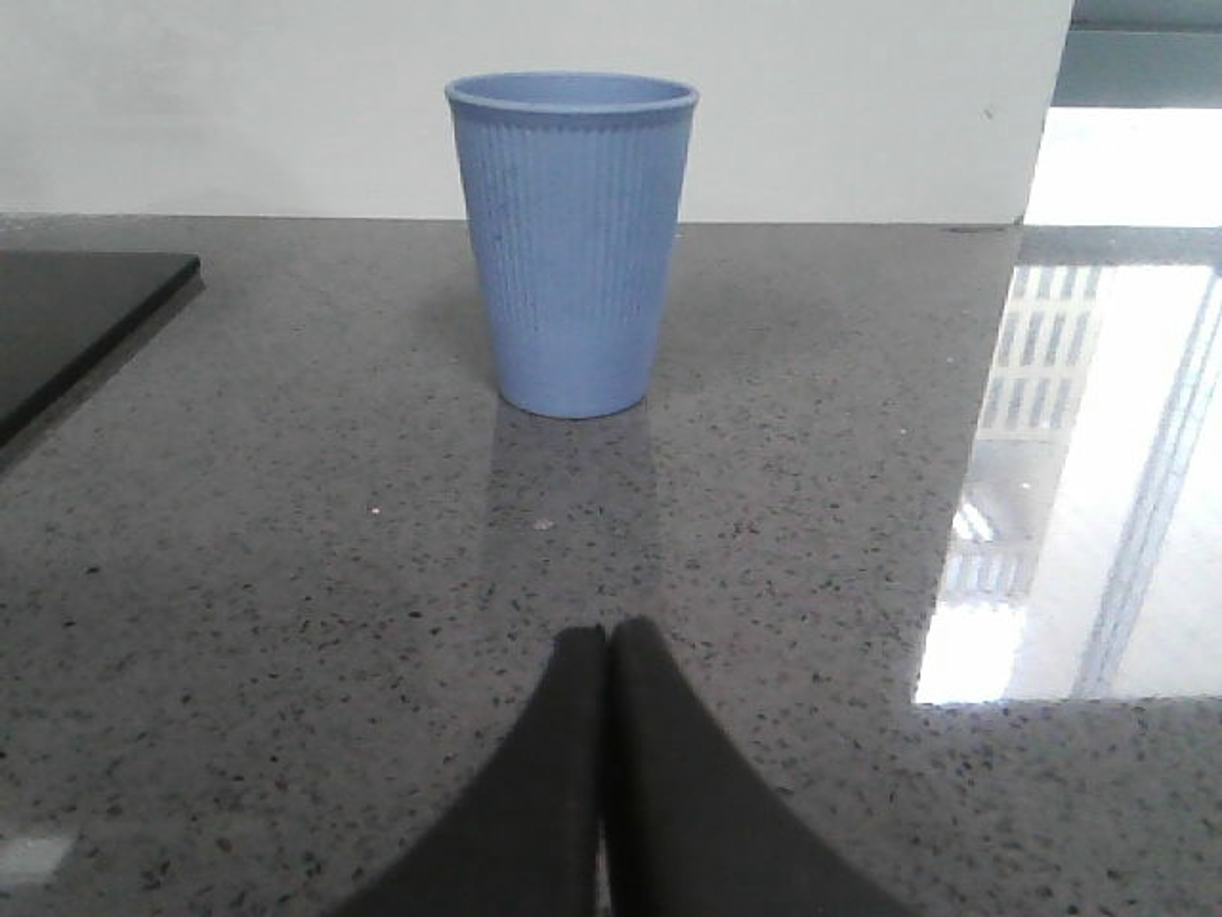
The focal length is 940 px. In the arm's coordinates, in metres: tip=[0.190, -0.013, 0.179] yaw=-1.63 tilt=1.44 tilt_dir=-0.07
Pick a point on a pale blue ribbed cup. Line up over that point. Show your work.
Pale blue ribbed cup: pixel (568, 239)
Where the gripper would land: below the image
Gap right in the image: about -0.016 m
Gap up in the image: about 0.197 m
Image right, in the arm's axes = (cos(yaw), sin(yaw)) = (cos(-1.63), sin(-1.63)) = (-0.059, -0.998)
Image up, in the arm's axes = (-sin(yaw), cos(yaw)) = (0.998, -0.059)
Move = gap right * image right + gap up * image up = -0.016 * (-0.059, -0.998) + 0.197 * (0.998, -0.059) = (0.198, 0.004) m
Target = tip + move = (0.190, -0.013) + (0.198, 0.004) = (0.388, -0.009) m
Length of the move = sqrt(0.198^2 + 0.004^2) = 0.198 m
Lined up already (within 0.02 m)? 0.198 >= 0.02, so no
